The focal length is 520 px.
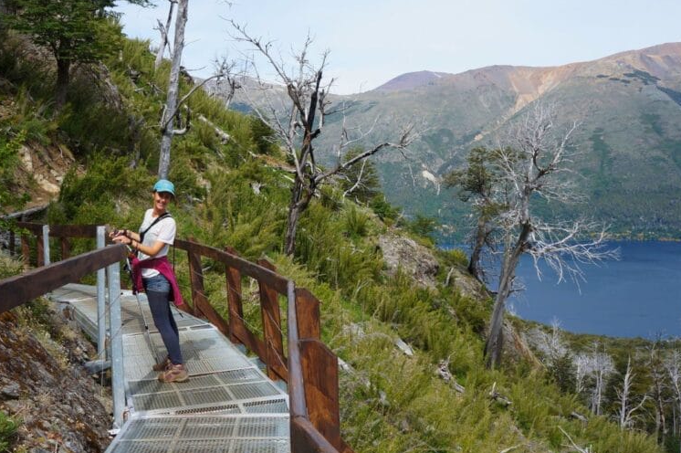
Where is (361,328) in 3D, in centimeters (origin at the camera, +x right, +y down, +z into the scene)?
(44, 213, 1091)

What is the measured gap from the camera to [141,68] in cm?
2051

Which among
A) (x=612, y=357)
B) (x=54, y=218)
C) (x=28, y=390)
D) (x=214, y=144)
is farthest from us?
(x=612, y=357)

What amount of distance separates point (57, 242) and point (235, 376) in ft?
23.8

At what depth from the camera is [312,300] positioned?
3425 mm

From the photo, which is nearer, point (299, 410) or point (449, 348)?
point (299, 410)

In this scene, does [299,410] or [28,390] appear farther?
[28,390]

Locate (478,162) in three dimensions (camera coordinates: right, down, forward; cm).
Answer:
(692, -324, 2619)

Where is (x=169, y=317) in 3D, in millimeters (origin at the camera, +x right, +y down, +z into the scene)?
(-1562, 827, 4686)

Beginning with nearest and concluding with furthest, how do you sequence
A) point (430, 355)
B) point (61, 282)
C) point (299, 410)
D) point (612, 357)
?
point (299, 410) → point (61, 282) → point (430, 355) → point (612, 357)

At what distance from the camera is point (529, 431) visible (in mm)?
12341

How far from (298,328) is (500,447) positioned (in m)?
5.92

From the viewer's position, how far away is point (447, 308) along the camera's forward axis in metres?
18.8

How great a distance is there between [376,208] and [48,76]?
13.4m

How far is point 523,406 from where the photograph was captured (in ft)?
43.3

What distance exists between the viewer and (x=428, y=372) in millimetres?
9567

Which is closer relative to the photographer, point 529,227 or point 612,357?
point 529,227

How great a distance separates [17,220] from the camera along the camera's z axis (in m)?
8.99

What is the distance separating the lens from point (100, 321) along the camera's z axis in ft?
16.2

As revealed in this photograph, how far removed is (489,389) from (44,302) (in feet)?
34.7

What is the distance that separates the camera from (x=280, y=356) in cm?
470

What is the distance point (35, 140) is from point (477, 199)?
835 inches

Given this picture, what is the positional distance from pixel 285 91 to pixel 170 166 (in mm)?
3808
